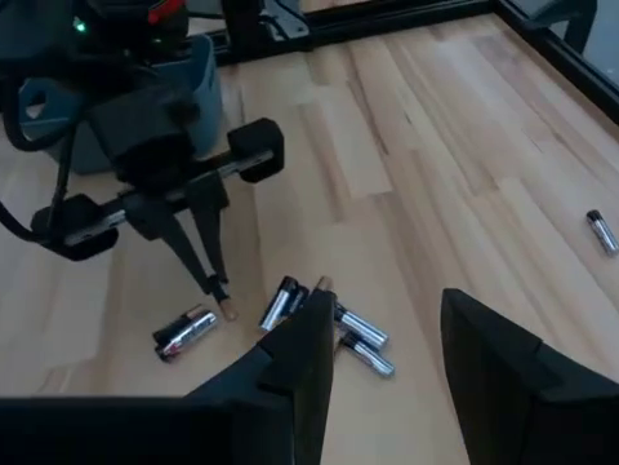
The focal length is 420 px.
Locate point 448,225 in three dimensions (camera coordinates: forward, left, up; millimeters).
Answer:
(367, -124, 6)

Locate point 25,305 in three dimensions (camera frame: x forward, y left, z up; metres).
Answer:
(0.380, 0.247, -0.064)

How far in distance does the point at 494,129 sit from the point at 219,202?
0.30 metres

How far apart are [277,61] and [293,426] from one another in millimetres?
597

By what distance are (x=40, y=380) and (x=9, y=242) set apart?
172 mm

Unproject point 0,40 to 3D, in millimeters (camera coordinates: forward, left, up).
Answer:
(264, 185, 115)

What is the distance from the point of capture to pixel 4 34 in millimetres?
265

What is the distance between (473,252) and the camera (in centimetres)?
34.5

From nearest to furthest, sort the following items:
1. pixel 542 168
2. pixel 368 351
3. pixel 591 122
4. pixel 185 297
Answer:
1. pixel 368 351
2. pixel 185 297
3. pixel 542 168
4. pixel 591 122

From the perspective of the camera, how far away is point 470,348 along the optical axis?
3.11 inches

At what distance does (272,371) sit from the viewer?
6.5cm

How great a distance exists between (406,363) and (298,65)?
0.44 meters

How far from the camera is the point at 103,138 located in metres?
0.27

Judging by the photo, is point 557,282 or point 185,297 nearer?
point 557,282

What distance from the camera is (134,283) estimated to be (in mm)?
377

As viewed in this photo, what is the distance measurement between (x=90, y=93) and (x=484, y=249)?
1.060 ft

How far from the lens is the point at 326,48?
1.967 ft

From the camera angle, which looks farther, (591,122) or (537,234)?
(591,122)

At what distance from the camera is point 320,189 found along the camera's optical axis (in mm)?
419

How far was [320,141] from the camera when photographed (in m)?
0.47

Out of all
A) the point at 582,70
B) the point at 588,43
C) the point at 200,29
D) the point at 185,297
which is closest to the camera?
the point at 185,297

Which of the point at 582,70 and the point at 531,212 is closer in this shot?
the point at 531,212

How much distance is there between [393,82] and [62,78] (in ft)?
1.21
